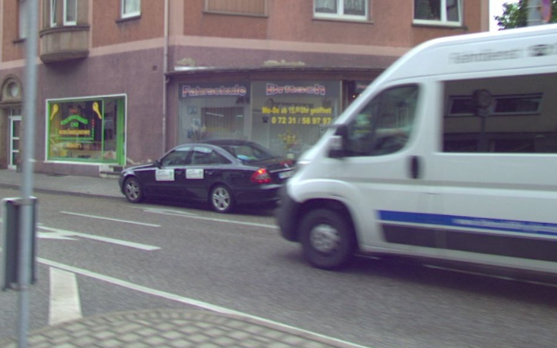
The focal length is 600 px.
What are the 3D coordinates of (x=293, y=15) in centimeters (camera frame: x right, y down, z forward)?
(44, -472, 1823)

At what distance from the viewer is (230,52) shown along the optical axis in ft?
57.6

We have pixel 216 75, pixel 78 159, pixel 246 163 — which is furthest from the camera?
pixel 78 159

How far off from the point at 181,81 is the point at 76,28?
5.50 m

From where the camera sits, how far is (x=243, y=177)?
11.9 meters

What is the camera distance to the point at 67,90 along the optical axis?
20118 mm

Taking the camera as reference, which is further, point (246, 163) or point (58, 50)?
point (58, 50)

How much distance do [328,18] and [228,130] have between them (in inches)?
192

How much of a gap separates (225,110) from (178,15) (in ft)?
9.82

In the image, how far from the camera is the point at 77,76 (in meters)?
19.7

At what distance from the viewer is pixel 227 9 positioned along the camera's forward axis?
17569 mm

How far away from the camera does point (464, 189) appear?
18.8 ft

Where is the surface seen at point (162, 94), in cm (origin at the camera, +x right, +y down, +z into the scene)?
(-343, -227, 1733)

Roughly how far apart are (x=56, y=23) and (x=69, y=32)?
1.63m

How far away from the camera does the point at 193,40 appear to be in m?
17.1

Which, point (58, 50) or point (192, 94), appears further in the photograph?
point (58, 50)

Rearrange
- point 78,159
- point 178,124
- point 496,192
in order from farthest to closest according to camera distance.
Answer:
1. point 78,159
2. point 178,124
3. point 496,192

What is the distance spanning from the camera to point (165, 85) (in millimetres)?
17086

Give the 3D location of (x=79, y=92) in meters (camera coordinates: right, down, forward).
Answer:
(-6.77, -2.68, 19.63)

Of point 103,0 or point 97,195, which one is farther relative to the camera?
point 103,0

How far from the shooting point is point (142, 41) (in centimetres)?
1768

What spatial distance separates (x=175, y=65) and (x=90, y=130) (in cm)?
640

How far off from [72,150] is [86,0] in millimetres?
5617
